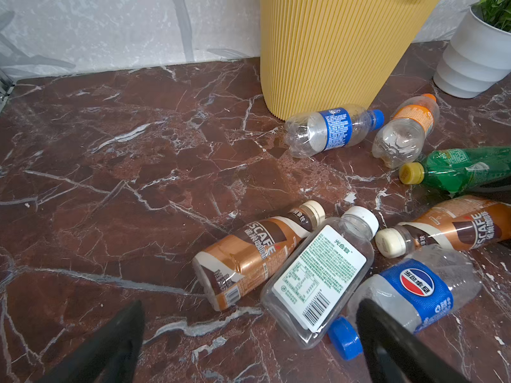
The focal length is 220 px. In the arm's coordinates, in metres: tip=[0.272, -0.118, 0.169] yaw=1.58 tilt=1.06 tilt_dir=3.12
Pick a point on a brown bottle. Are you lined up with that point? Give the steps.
Brown bottle: at (244, 258)
Going straight down, the gripper lands at: (242, 333)
Offset right in the image ~ 0.001 m
Offset up in the image ~ 0.055 m
Image right, in the arm's axes = (cos(yaw), sin(yaw)) = (cos(1.58), sin(1.58)) = (-0.009, 1.000)
Image up, in the arm's axes = (-sin(yaw), cos(yaw)) = (-1.000, -0.009)
Move = offset right * image right + offset up * image up = 0.001 * (-0.009, 1.000) + 0.055 * (-1.000, -0.009) = (-0.055, 0.001) m
New position = tip + move = (0.272, -0.118) + (-0.055, 0.001) = (0.217, -0.117) m
Length of the move = sqrt((-0.055)**2 + 0.001**2) = 0.055 m
Lined up (within 0.02 m)? 0.055 >= 0.02, so no
